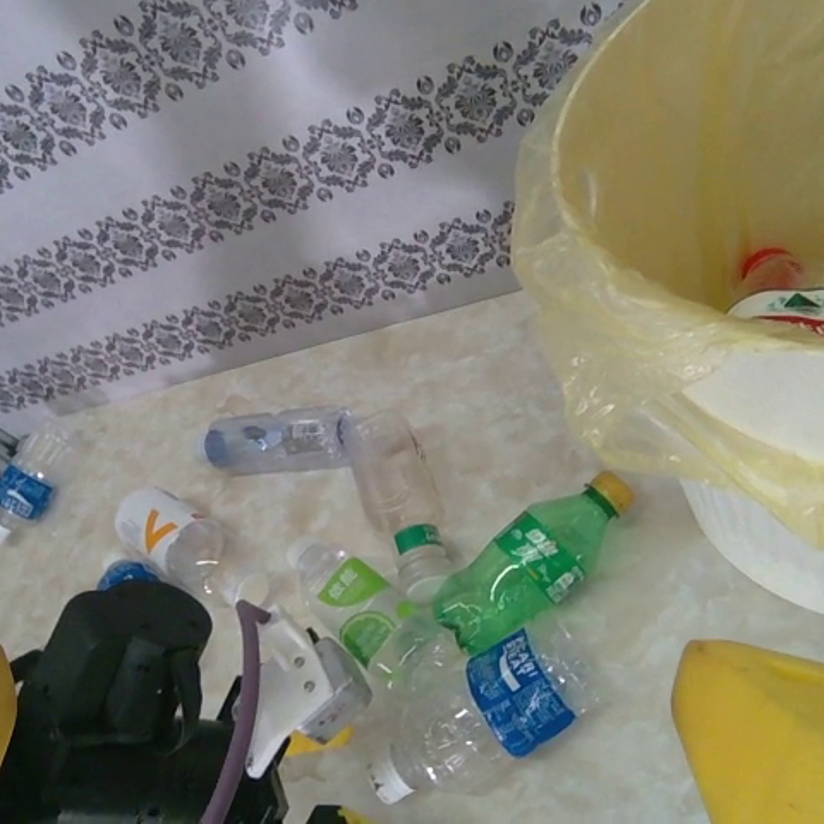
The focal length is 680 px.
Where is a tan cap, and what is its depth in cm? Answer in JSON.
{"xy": [608, 484], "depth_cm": 46.7}
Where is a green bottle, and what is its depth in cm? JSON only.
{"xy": [543, 553], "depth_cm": 45.1}
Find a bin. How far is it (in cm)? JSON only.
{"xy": [720, 133], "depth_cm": 36.6}
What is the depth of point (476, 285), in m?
0.663
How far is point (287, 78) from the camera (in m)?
0.507
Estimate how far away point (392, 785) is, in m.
0.435
